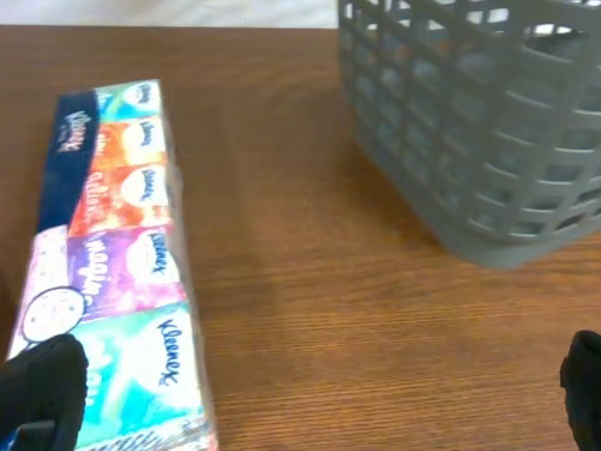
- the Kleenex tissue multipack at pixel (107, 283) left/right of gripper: Left
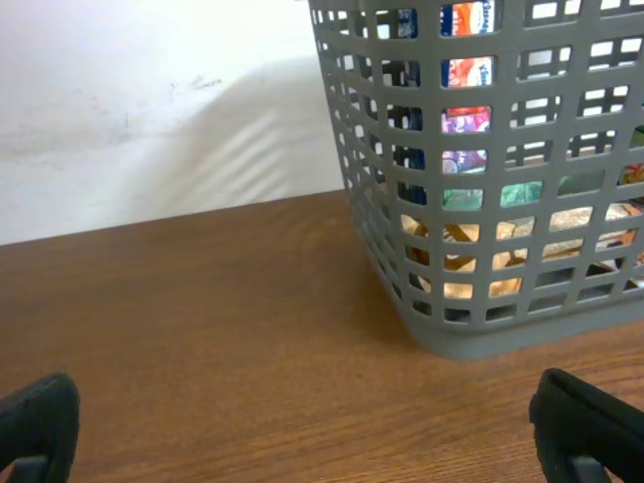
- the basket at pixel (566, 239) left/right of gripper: Right
